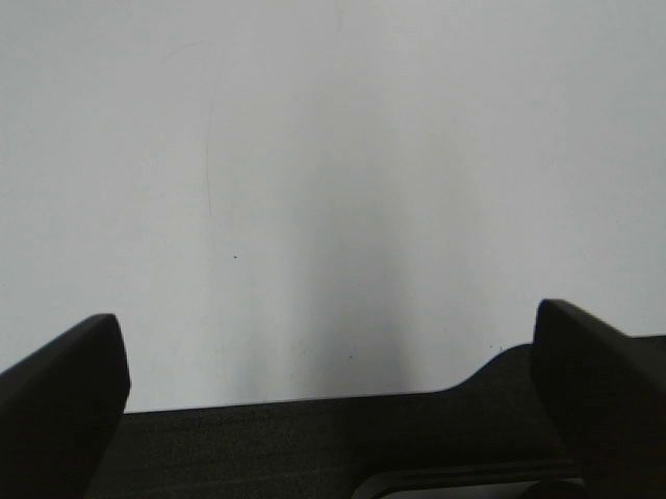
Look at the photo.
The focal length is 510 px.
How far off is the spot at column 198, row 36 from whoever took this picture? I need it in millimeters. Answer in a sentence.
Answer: Seen from the camera, the spot at column 198, row 36 lies at a depth of 361 mm.
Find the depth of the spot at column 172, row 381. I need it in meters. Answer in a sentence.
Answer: The distance between the lens and the spot at column 172, row 381 is 0.297 m.
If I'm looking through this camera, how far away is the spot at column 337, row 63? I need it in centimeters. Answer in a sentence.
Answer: The camera is separated from the spot at column 337, row 63 by 36.0 cm.
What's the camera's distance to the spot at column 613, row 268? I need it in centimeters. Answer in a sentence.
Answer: From where the picture was taken, the spot at column 613, row 268 is about 32.7 cm away.
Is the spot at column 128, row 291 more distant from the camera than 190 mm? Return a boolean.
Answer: true
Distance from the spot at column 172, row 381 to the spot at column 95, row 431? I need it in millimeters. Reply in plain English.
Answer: Straight-line distance, the spot at column 95, row 431 to the spot at column 172, row 381: 201 mm.
